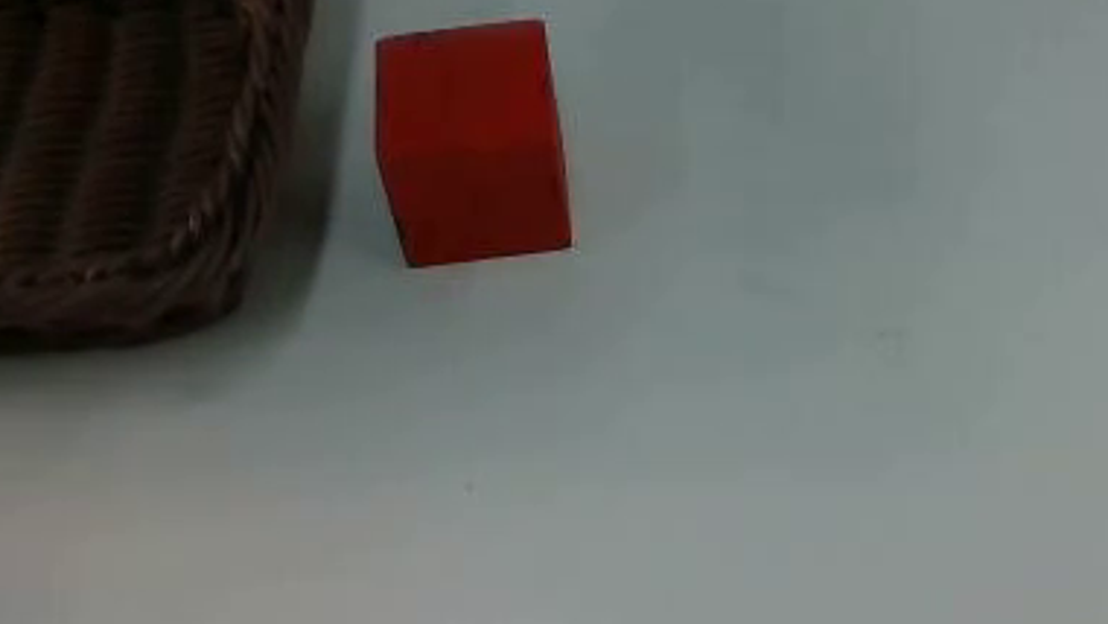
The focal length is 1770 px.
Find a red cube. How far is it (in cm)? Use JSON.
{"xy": [467, 123], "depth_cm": 48.4}
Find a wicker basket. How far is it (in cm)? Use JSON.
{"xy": [33, 51], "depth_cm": 56.8}
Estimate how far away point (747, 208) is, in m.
0.53
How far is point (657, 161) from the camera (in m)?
0.54
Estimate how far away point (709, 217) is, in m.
0.53
